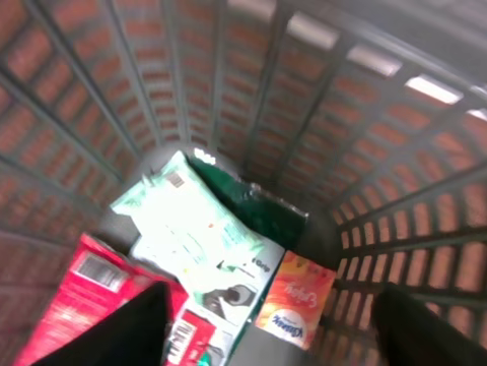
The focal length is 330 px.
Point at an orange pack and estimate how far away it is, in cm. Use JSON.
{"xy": [296, 301], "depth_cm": 30.9}
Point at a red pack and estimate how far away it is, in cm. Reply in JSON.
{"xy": [85, 286], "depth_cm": 27.3}
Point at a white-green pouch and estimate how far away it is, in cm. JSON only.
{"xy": [198, 219], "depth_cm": 30.8}
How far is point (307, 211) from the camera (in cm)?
34.5
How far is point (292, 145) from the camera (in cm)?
25.5
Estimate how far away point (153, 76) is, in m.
0.241
